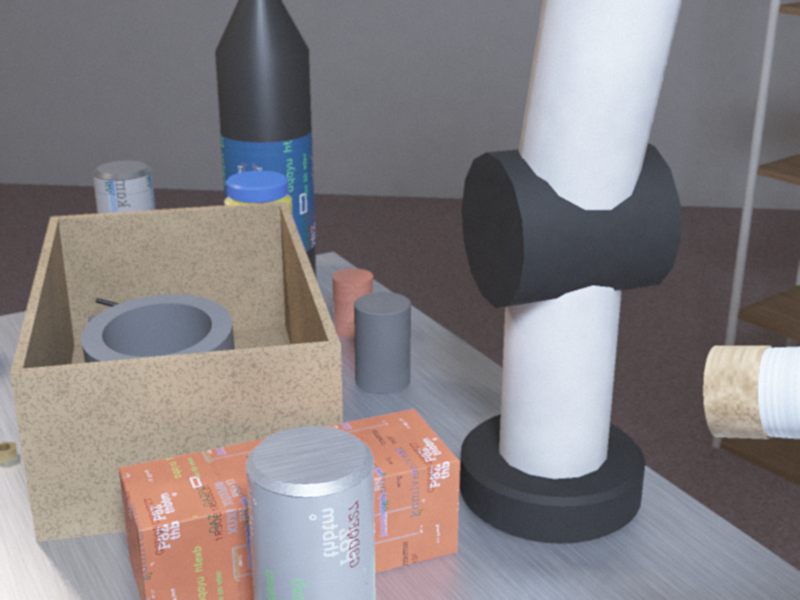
**Question:** Is the distance from the camera to the spot at <86, 396> smaller than the distance from the camera to the cylinder at <382, 342>?
**Answer:** yes

**Question:** Is the spot at <414, 6> or is the spot at <641, 491> the farther one from the camera?
**Answer:** the spot at <414, 6>

**Question:** Which has more distance from the camera: the spot at <698, 336> or the spot at <93, 201>?
**Answer:** the spot at <93, 201>

**Question:** Compute the depth of the spot at <211, 416> in camera coordinates.
**Answer:** 0.68 m

